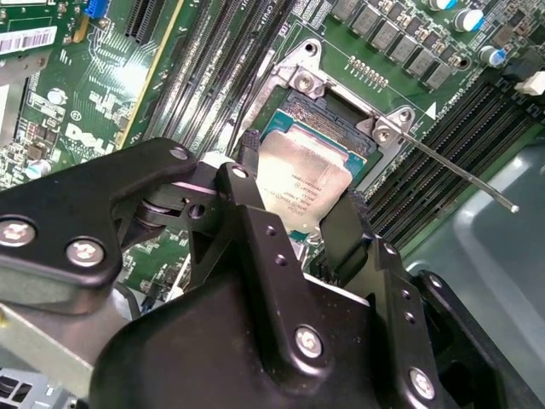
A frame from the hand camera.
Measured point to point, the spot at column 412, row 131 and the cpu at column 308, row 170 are 6.3 centimetres apart.
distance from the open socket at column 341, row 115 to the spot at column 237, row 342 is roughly 12.8 centimetres
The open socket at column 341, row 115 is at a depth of 16.3 centimetres.
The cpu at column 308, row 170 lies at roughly 14.4 centimetres from the camera.
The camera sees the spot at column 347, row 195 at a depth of 14.9 centimetres.
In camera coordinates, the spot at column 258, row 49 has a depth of 14.9 centimetres.
